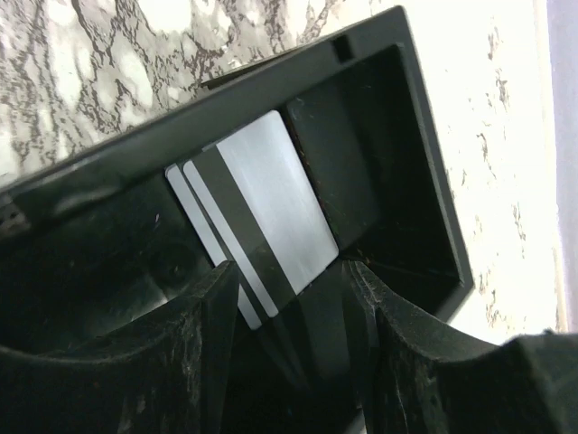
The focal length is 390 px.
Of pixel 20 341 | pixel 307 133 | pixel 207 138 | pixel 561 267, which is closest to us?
pixel 207 138

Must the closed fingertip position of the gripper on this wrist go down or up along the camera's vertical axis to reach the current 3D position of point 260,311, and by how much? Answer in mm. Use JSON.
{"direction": "down", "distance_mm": 27}

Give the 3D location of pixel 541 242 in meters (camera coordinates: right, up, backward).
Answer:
(0.276, -0.028, -0.411)

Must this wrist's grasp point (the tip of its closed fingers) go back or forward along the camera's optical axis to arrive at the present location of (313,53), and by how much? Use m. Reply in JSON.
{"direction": "back", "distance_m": 0.046}

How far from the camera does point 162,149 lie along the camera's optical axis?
8.2cm

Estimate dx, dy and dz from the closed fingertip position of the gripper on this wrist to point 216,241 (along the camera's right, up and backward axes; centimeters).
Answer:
(-3.3, 0.8, -2.5)

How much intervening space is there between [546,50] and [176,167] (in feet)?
1.31

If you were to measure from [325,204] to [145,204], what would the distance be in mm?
89

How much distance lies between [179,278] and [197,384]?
0.08 m

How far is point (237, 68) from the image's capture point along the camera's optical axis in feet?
0.54

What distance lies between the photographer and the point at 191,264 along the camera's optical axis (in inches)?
6.69

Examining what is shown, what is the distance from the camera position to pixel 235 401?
15.7 centimetres

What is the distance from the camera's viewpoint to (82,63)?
0.463 ft

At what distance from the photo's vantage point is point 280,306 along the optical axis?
0.20 meters

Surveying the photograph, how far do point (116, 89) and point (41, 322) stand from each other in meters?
0.09

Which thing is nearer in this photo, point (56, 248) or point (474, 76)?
point (56, 248)

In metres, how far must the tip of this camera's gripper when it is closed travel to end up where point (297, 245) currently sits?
0.05

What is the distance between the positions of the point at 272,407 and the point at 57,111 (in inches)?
5.19

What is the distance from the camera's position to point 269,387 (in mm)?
158

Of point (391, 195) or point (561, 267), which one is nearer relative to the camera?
point (391, 195)

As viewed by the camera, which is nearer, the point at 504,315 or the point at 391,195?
the point at 391,195

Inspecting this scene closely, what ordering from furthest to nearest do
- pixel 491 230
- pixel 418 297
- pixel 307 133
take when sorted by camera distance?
1. pixel 491 230
2. pixel 307 133
3. pixel 418 297

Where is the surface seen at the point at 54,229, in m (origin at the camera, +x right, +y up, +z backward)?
(-0.043, -0.002, -0.074)

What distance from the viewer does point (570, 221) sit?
1.460 feet

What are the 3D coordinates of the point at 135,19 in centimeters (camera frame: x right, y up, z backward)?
(-5.7, 7.4, -15.0)

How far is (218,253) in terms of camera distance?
0.17m

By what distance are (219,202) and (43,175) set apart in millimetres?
102
